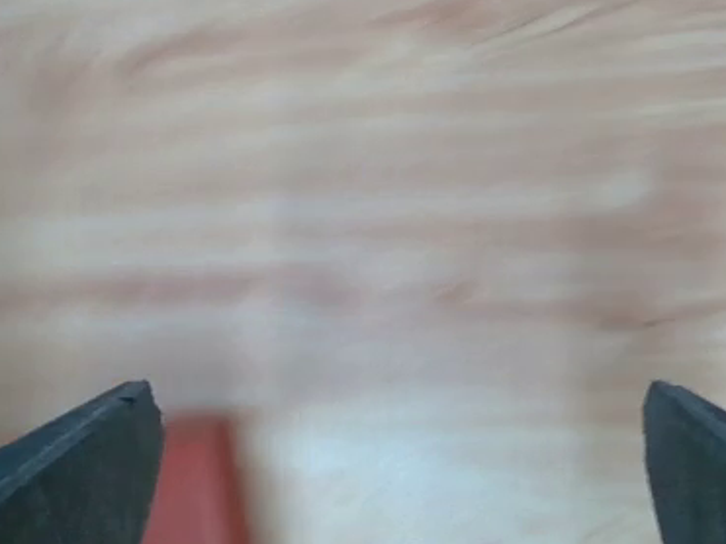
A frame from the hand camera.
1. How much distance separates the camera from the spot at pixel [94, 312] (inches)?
13.7 in.
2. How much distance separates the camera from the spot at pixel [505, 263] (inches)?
11.5 in.
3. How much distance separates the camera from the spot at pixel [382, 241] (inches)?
12.2 in.
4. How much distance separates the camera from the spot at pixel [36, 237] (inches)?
14.3 in.
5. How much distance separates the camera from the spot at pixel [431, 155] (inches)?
12.1 in.
